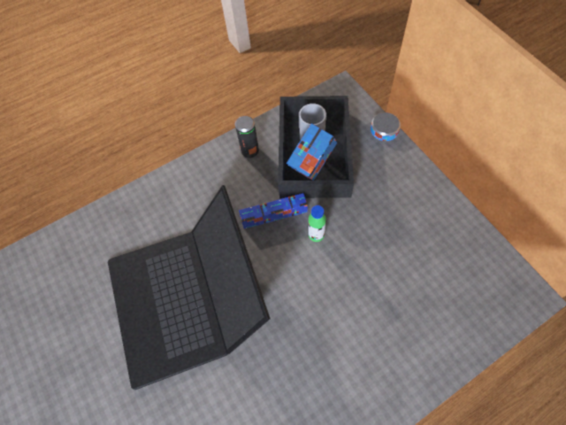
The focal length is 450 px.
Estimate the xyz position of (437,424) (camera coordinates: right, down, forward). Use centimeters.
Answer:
(58.3, 80.0, 169.0)

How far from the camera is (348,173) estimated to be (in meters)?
1.222

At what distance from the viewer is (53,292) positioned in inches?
46.07

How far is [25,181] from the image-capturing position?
2279mm

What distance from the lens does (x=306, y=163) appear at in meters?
1.161

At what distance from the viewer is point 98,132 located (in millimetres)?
2396

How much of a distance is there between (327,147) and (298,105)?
9.93 inches

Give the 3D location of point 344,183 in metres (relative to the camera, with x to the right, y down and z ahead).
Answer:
(0.162, -0.076, 1.187)

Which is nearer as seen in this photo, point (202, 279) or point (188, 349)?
point (188, 349)

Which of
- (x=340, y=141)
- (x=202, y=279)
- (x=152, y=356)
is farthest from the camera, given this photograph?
(x=340, y=141)

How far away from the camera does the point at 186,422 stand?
101.5 cm

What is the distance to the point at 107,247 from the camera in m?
1.220

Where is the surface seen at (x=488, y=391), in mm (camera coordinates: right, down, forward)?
(800, 697, 1732)

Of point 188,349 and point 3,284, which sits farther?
point 3,284

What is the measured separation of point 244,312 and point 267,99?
65.70 inches

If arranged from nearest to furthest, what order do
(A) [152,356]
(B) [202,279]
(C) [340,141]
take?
(A) [152,356]
(B) [202,279]
(C) [340,141]

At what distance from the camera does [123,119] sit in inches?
95.64

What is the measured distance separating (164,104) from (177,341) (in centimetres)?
167.8

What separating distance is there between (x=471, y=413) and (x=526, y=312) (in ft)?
2.680

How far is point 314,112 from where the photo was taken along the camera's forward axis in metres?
1.298

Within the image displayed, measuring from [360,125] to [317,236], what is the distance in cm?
40.7

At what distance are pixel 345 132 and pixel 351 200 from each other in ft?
0.657

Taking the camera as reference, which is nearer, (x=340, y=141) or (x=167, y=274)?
(x=167, y=274)
